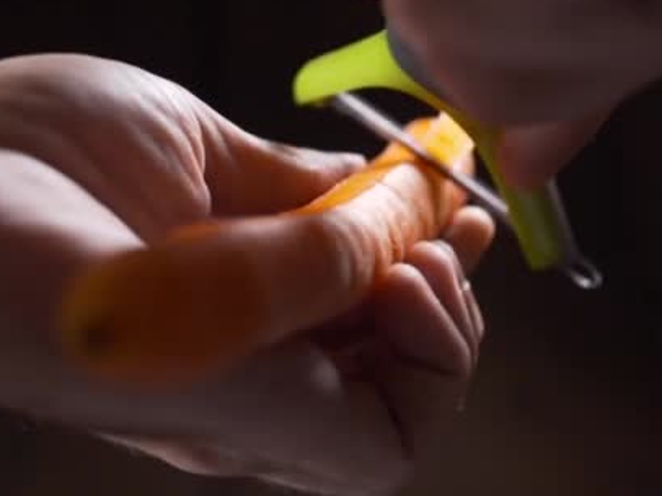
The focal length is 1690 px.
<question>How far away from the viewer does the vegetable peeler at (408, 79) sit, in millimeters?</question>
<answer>The camera is 426 mm from the vegetable peeler at (408, 79).</answer>
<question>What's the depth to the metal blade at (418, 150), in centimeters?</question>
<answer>45.8 cm from the camera.</answer>
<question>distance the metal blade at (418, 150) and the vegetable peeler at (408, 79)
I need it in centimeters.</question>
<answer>Around 3.7 cm.</answer>
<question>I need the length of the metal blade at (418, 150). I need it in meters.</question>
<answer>Best guess, 0.061 m.</answer>
